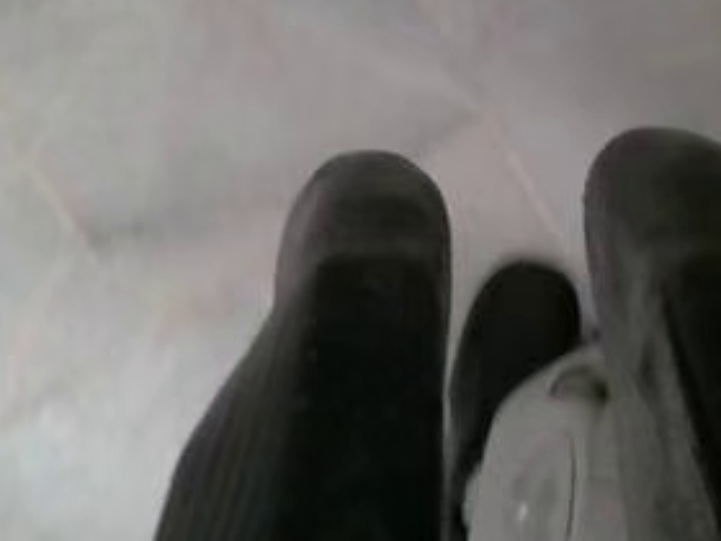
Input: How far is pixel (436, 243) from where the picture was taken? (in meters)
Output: 0.091
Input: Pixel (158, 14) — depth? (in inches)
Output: 25.4
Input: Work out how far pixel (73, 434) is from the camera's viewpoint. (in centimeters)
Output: 67.6
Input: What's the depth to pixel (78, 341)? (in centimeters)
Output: 66.9
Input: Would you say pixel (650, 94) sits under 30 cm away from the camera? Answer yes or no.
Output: No.
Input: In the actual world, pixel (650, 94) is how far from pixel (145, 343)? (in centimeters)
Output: 34.9
